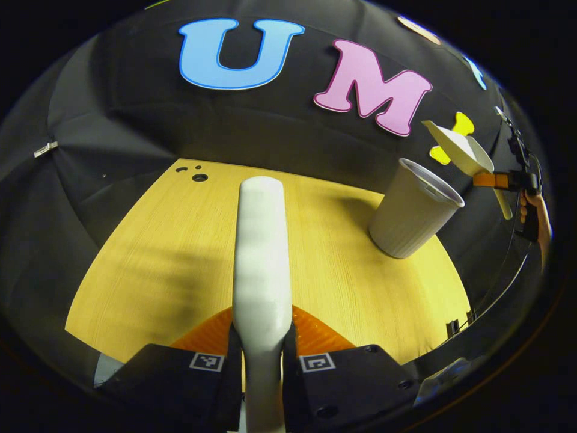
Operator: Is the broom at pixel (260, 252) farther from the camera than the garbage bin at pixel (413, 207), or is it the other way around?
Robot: the garbage bin
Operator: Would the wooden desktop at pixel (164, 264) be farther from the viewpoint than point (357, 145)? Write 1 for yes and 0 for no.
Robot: 0
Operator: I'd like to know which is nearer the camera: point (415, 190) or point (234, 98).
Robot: point (415, 190)
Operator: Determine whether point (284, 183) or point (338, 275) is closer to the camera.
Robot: point (338, 275)
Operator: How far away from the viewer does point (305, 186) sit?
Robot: 0.637 m
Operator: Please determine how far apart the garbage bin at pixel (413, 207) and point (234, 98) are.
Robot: 0.568 m
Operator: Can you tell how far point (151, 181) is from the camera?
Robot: 0.588 m
